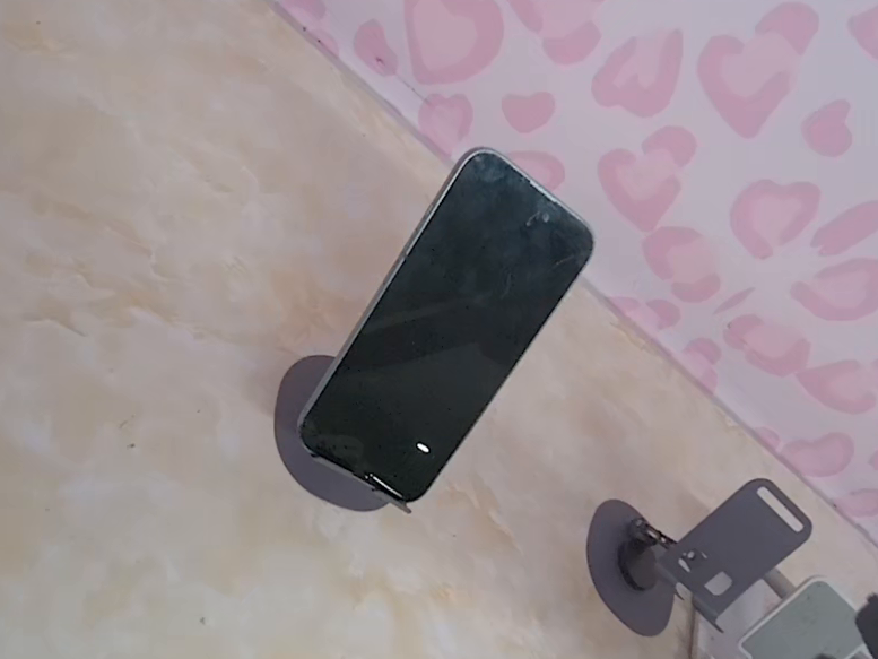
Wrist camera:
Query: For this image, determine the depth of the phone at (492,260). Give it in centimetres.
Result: around 32.3 cm
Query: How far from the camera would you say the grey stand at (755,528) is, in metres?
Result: around 0.445 m
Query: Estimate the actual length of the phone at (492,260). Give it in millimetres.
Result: around 143 mm
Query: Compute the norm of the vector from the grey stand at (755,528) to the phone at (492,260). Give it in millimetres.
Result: around 243 mm
